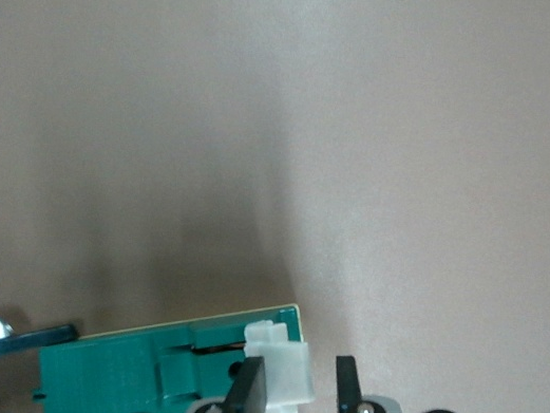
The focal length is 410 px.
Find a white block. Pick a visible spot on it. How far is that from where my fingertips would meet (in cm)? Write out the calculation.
Where the fingertips would meet: at (298, 387), depth: about 16.4 cm
White block: at (278, 376), depth: about 16.3 cm
Forward = object depth - fingertip depth = 16.3 - 16.4 = -0.1 cm
Right of the fingertips: about -0.8 cm
Down from the fingertips: about -0.4 cm
Distance = sqrt(forward^2 + right^2 + down^2) = sqrt((-0.1)^2 + (-0.8)^2 + (-0.4)^2) = 0.9 cm
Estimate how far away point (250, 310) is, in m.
0.222
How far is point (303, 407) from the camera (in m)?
0.222
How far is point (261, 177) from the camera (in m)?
0.228
